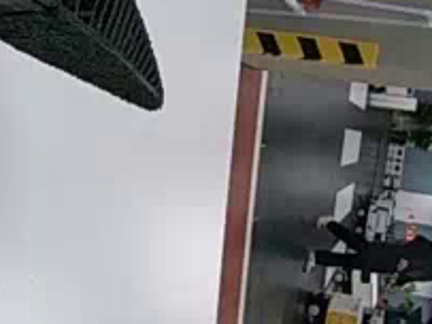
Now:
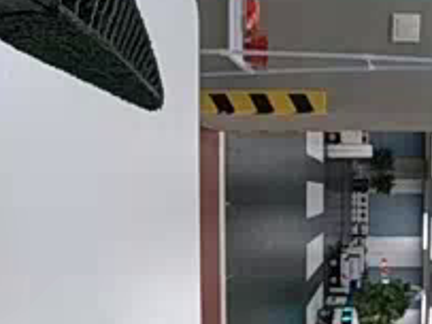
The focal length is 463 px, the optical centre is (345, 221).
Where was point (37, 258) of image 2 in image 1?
[35, 265]
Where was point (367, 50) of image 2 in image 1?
[429, 5]
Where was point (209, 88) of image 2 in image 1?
[257, 26]
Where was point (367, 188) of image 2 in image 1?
[405, 141]
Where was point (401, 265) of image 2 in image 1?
[427, 223]
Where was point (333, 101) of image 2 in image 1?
[384, 55]
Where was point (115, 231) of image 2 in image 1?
[131, 223]
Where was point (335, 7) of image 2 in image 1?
out of view
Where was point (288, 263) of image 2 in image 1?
[316, 209]
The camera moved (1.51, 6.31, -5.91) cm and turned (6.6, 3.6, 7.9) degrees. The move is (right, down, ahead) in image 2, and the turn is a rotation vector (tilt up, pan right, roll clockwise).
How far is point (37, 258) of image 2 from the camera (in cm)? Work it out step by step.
Same point in image 1: (35, 265)
Lens distortion: small
Without the rotation = (35, 265) rotated by (-6.6, -3.6, -7.9) degrees = (-4, 371)
Parallax in y = 371 - 258 = 113 px
Pixels from centre = 371 - 221 = 150 px
Depth = (focal length × move down - pixels from centre × move ahead) / parallax = (463 × 6.31 - 150 × (-5.91)) / 113 = (2921.53 - (-886.5)) / 113 = 3808.03 / 113 = 33.7 cm
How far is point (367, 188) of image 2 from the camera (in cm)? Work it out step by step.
Same point in image 1: (405, 141)
Lens distortion: small
Without the rotation = (405, 141) rotated by (-6.6, -3.6, -7.9) degrees = (367, 190)
Parallax in y = 190 - 188 = 2 px, too small to triangulate
Depth by eye ≈ 1020.7 cm
